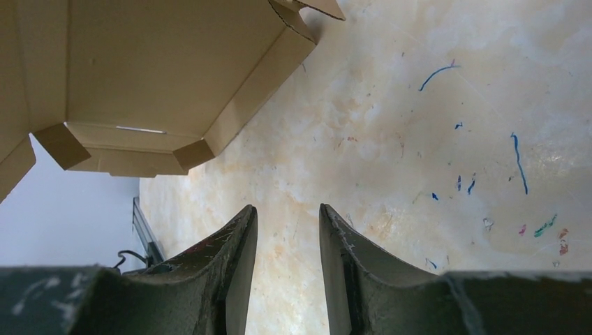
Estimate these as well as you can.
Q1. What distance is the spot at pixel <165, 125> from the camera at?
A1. 31.3 cm

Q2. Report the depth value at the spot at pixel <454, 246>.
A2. 14.2 cm

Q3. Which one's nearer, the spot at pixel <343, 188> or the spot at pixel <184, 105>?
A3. The spot at pixel <343, 188>

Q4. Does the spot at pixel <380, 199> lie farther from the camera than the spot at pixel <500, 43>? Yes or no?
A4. Yes

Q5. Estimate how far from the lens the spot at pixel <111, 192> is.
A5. 75.8 cm

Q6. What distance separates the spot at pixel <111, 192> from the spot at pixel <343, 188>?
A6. 75.2 cm

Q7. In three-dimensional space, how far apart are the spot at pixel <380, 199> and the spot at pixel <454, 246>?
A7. 4.6 cm

